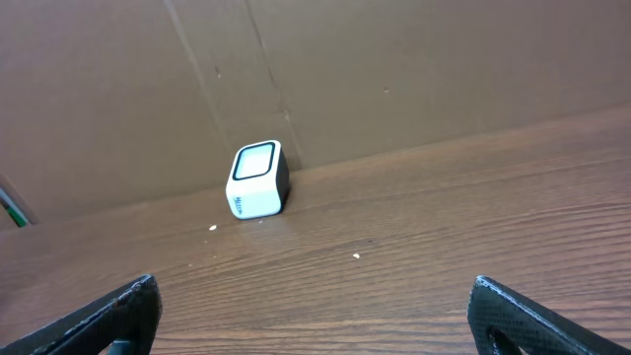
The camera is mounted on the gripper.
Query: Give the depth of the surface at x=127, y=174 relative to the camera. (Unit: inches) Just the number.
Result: 29.5
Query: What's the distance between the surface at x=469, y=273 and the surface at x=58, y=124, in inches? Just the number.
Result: 33.7
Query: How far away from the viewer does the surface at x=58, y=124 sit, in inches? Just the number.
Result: 28.0
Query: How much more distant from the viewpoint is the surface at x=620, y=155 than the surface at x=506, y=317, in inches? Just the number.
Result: 13.1
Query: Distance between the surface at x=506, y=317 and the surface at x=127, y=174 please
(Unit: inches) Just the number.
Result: 32.7
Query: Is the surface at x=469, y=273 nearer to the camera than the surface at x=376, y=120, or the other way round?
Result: surface at x=469, y=273
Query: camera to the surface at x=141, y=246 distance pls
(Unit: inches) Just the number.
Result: 22.3
